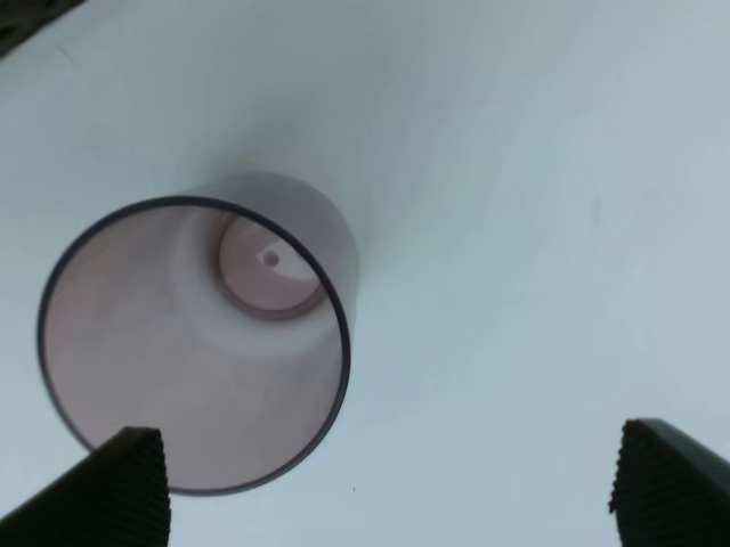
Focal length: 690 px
Point (124, 495) sits four inches from the camera.
The actual distance between point (381, 27) and point (522, 354) is close to four inches.
Point (103, 196) is at a depth of nine inches.
From the viewpoint of this photo, point (643, 440) is four inches away.
The scene depth at point (522, 354) is nine inches.
